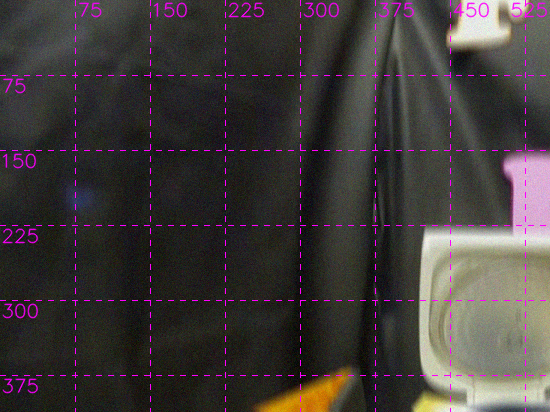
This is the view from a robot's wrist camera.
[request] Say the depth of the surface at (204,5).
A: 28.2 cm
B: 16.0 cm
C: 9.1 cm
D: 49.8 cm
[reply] D
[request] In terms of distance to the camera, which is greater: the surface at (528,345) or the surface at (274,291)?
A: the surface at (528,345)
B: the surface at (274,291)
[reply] B
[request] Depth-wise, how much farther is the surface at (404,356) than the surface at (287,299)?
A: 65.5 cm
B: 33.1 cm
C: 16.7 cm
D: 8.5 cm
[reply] C
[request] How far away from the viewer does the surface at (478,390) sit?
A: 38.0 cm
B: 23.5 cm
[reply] A
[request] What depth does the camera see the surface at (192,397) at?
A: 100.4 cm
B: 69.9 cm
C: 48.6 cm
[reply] C
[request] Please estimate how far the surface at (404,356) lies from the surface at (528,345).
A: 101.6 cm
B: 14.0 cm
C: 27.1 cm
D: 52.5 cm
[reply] D
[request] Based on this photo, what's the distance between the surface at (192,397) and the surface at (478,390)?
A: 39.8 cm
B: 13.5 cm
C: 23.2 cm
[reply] A
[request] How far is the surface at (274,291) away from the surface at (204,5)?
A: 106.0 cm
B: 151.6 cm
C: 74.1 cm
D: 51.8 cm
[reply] D
